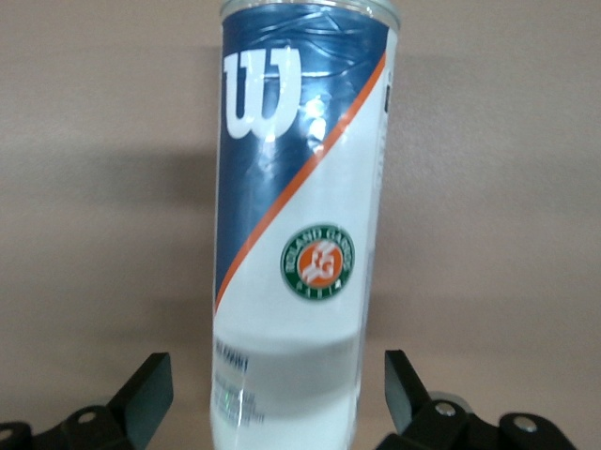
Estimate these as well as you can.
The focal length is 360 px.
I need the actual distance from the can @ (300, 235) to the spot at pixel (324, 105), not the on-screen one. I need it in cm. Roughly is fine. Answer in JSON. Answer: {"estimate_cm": 5}
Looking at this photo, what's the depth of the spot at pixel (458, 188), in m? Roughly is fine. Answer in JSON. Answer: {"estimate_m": 0.20}
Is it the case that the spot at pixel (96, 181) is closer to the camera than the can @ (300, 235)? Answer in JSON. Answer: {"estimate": false}
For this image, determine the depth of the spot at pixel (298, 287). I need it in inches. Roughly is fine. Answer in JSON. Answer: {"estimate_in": 5}
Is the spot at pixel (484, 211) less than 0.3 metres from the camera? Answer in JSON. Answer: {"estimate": true}
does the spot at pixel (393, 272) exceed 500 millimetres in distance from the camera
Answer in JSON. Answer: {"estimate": false}
